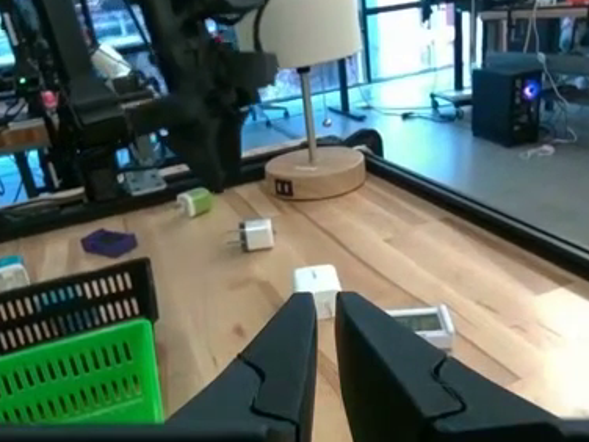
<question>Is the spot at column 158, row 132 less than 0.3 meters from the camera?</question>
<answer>no</answer>
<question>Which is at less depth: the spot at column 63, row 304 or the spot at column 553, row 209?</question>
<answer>spot at column 63, row 304</answer>
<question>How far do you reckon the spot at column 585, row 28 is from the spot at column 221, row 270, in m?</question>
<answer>3.609</answer>
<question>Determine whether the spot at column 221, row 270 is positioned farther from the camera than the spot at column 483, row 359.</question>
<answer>yes</answer>
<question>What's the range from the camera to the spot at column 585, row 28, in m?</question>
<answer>3.297</answer>
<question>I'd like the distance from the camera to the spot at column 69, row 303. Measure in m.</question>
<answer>0.427</answer>
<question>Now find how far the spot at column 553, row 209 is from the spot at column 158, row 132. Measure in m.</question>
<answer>2.497</answer>
